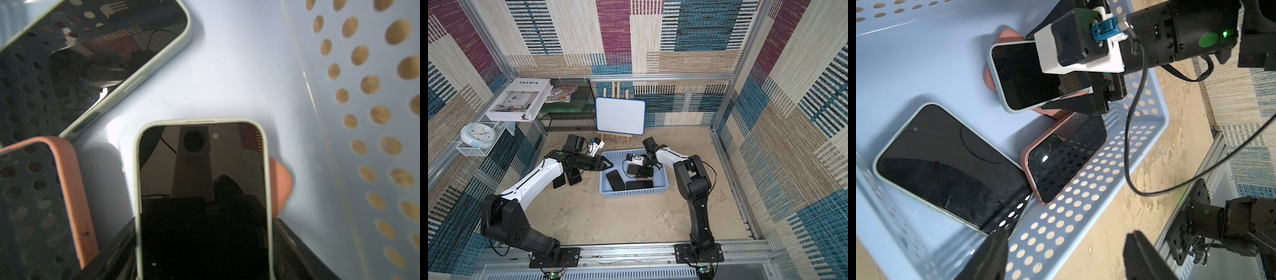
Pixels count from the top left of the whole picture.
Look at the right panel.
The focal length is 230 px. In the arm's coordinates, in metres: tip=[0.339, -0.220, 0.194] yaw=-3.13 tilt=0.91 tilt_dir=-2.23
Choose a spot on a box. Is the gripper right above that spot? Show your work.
Box: at (857, 2)
Spot straight below the gripper: (963, 197)
Offset right in the image: about -0.091 m
Offset up in the image: about 0.133 m
Image right, in the arm's axes = (cos(yaw), sin(yaw)) = (cos(-3.13), sin(-3.13)) = (-1.000, -0.012)
Image up, in the arm's axes = (-sin(yaw), cos(yaw)) = (0.012, -1.000)
Move = offset right * image right + offset up * image up = -0.091 * (-1.000, -0.012) + 0.133 * (0.012, -1.000) = (0.093, -0.132) m
Goal = tip + move = (0.339, -0.220) + (0.093, -0.132) = (0.432, -0.352) m
Distance to move = sqrt(0.093^2 + (-0.132)^2) = 0.161 m
Lined up (within 0.02 m)? 0.161 >= 0.02, so no
